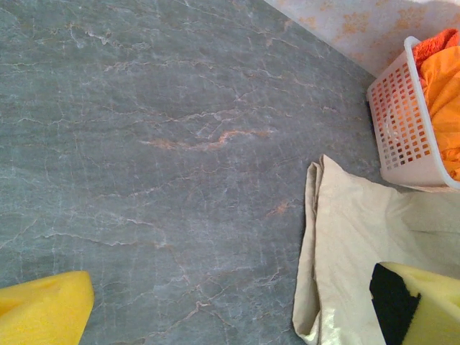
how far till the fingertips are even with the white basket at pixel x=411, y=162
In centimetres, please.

33.2

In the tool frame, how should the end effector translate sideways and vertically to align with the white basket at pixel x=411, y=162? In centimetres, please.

27.9 to the right / 10.1 down

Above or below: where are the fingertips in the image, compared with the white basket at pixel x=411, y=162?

below

